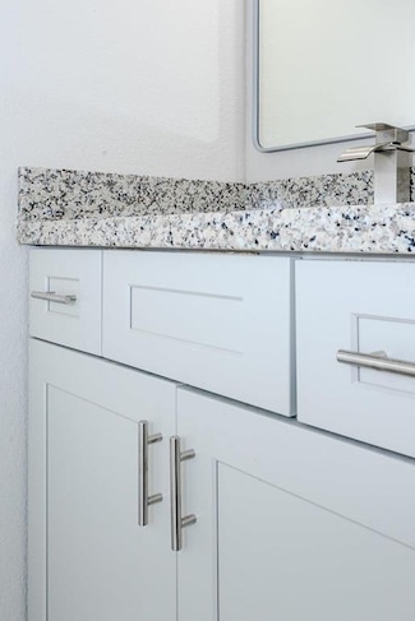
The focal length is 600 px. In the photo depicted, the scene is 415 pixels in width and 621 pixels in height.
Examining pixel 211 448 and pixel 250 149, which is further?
pixel 250 149

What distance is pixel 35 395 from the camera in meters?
1.16

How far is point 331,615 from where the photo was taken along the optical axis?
59 cm

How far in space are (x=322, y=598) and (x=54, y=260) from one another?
692mm

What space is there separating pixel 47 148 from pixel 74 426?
21.4 inches

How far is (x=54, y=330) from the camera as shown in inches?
42.3

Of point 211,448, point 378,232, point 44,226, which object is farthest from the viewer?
point 44,226

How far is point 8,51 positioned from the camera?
1110 millimetres

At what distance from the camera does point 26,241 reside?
3.75 feet

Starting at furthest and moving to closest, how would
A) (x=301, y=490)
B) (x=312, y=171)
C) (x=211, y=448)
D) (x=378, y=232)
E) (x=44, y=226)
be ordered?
(x=312, y=171)
(x=44, y=226)
(x=211, y=448)
(x=301, y=490)
(x=378, y=232)

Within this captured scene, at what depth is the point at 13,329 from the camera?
117 centimetres

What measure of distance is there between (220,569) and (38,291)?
610 millimetres

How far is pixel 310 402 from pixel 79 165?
2.72 feet

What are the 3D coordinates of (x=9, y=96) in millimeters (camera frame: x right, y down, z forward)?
(-381, -415, 1122)

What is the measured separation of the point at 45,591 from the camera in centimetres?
115

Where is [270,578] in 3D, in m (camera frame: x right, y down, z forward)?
(0.06, 0.26, 0.65)

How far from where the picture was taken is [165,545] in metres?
0.80

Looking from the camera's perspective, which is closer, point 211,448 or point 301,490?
point 301,490

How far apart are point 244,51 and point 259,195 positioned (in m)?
0.39

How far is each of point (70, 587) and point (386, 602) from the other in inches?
26.1

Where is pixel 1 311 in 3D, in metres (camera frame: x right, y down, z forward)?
(-0.38, 0.00, 1.15)

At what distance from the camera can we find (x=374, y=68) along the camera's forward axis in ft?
3.86

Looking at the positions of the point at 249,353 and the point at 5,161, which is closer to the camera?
the point at 249,353
